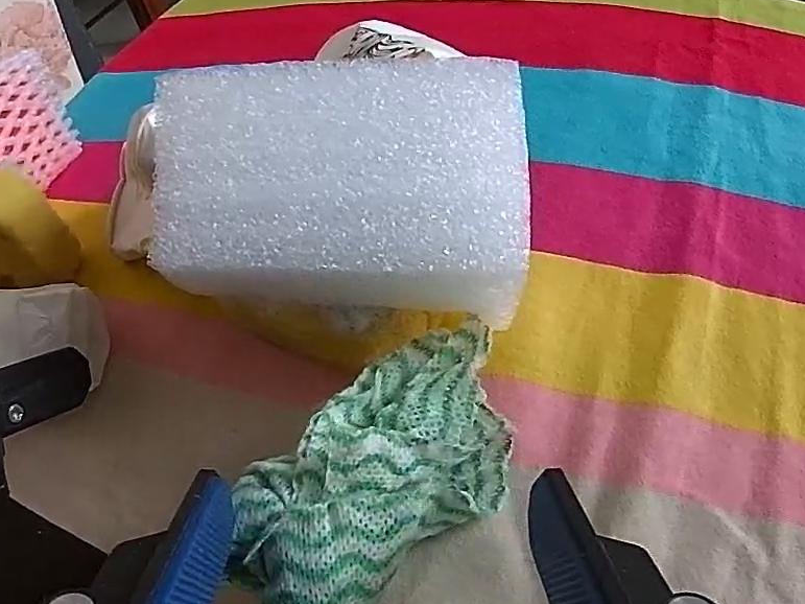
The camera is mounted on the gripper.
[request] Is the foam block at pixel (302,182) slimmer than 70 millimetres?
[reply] Yes
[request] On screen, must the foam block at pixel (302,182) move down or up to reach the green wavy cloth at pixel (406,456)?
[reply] Down
